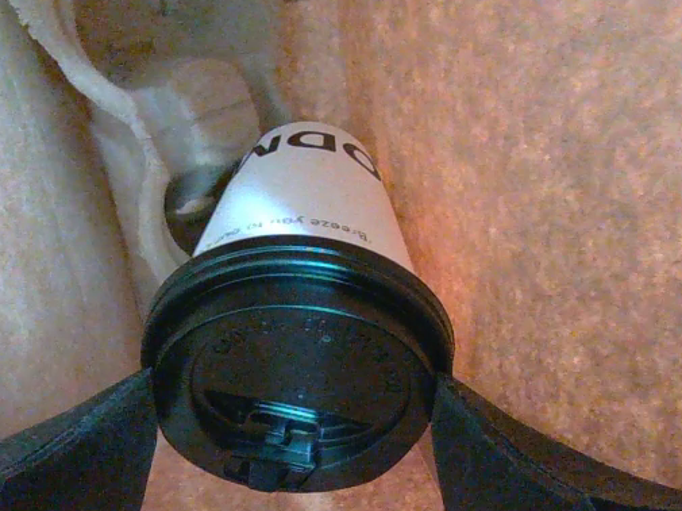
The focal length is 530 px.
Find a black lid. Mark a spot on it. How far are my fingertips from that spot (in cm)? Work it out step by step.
Where the fingertips would meet: at (293, 383), depth ≈ 14.9 cm
Black lid: at (295, 348), depth ≈ 12.6 cm
Forward = object depth − fingertip depth = 12.6 − 14.9 = -2.3 cm
Right of the fingertips ≈ 0.1 cm
Down from the fingertips ≈ -1.1 cm
Straight-line distance = √(forward² + right² + down²) = √((-2.3)² + 0.1² + (-1.1)²) = 2.6 cm
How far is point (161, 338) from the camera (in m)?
0.134
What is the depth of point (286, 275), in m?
0.124
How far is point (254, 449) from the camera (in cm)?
15.1
